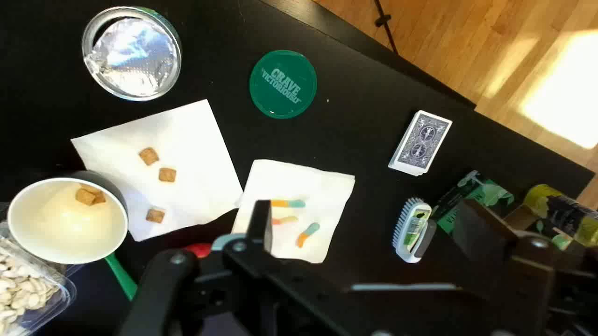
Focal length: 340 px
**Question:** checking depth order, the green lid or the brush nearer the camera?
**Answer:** the green lid

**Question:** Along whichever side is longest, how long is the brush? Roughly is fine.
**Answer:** 10 centimeters

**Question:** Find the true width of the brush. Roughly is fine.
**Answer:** 6 centimeters

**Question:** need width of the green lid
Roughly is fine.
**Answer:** 9 centimeters

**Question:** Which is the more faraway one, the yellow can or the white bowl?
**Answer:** the yellow can

